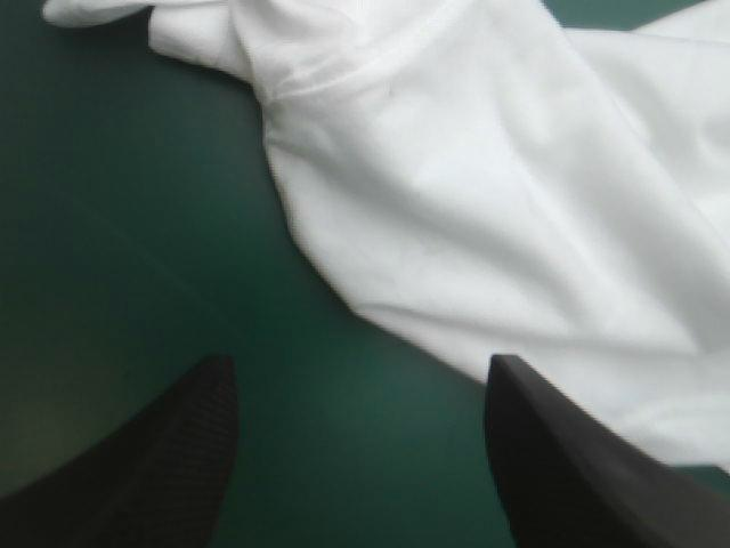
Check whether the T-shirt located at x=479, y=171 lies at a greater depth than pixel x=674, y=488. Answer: yes
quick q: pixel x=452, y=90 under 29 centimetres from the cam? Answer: yes
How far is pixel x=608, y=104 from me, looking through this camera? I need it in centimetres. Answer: 21.7 centimetres
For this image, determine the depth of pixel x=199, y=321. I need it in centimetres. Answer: 21.1 centimetres
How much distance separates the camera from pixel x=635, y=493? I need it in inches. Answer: 2.7 inches
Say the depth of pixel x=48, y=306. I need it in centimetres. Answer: 20.3 centimetres
